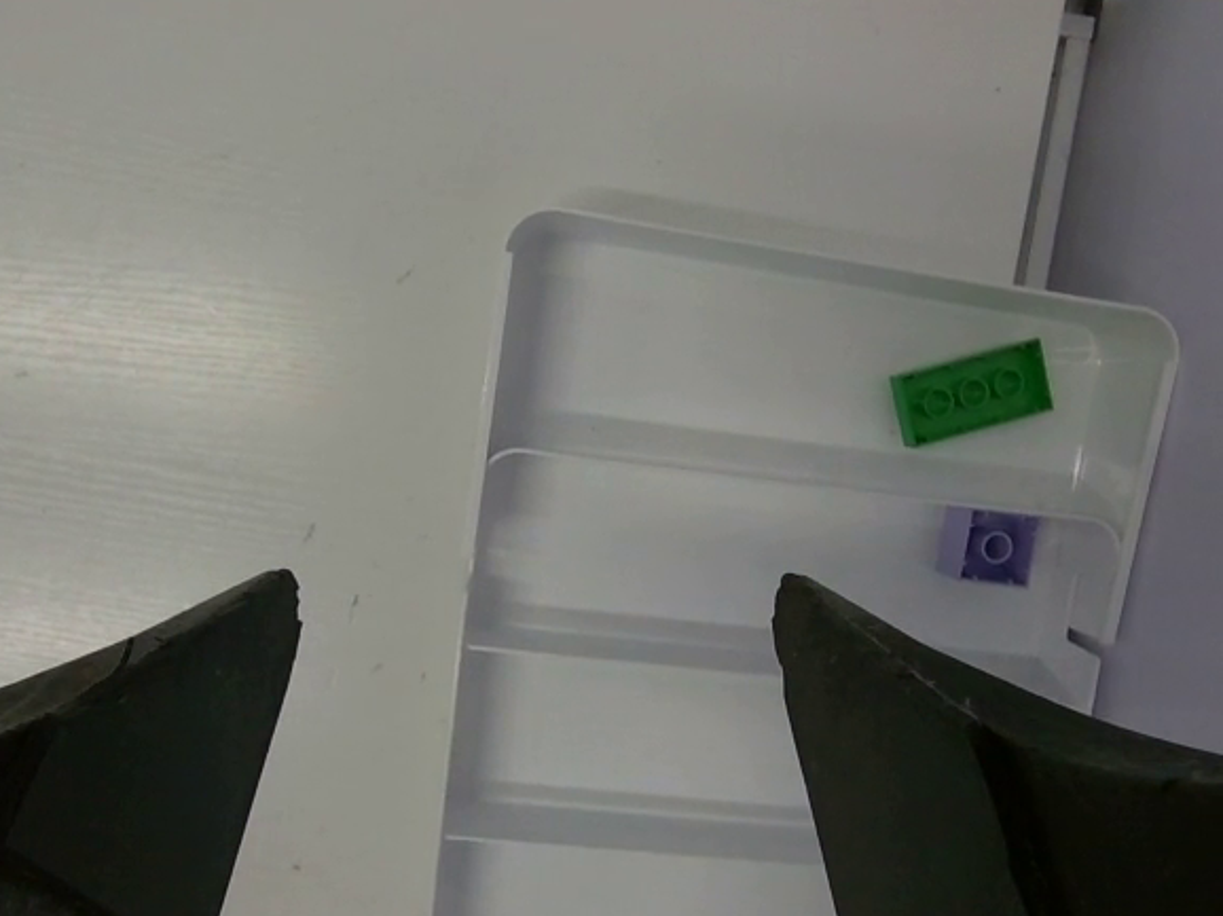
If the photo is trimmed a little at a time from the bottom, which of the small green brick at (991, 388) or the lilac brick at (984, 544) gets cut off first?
The lilac brick
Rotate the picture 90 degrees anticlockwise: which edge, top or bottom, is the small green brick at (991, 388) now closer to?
Top
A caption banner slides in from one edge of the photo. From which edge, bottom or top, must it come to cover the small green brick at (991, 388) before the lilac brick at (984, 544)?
Top
